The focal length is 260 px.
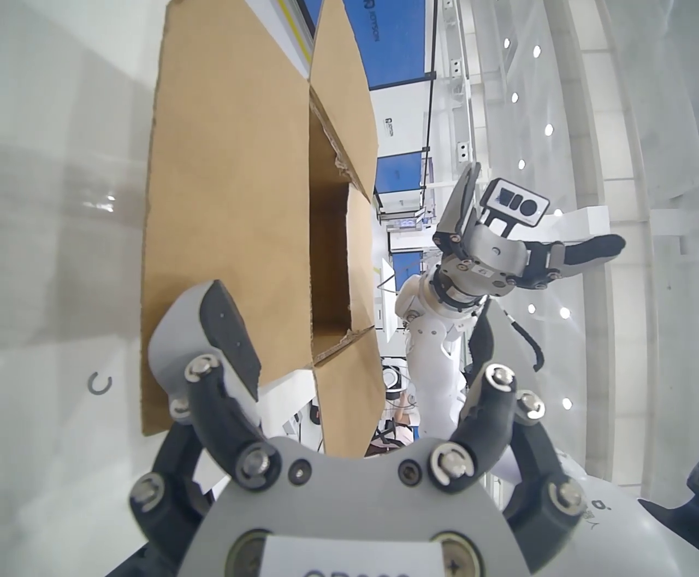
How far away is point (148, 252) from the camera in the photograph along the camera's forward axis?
3.75 inches

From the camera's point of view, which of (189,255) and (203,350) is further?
(189,255)

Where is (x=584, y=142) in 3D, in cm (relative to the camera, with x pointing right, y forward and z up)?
(389.3, 418.5, 250.0)

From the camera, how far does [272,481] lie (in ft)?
0.19

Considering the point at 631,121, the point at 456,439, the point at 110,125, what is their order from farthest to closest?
1. the point at 631,121
2. the point at 110,125
3. the point at 456,439

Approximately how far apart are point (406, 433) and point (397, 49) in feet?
12.10

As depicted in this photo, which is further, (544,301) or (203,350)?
(544,301)

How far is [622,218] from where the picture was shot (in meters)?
3.91

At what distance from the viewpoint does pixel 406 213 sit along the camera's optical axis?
19.914 ft

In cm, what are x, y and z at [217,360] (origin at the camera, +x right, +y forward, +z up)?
(-4.3, 7.9, -2.2)

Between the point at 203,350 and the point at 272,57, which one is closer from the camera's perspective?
the point at 203,350

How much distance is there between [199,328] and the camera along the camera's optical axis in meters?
0.08

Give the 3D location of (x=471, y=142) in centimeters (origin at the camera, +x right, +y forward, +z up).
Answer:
(249.0, 559.0, 317.9)

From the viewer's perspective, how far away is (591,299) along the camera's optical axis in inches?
186.49

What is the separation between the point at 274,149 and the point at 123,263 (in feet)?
0.56

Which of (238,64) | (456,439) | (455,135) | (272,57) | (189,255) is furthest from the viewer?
(455,135)

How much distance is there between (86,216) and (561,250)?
1.258 ft

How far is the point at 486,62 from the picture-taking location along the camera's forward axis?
529.1 centimetres

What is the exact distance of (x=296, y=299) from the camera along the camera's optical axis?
0.19 m

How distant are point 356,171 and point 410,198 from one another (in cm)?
541.6

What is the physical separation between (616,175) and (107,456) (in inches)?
236.16

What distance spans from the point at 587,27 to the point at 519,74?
5.182 ft

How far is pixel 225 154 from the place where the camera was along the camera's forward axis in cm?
13.1
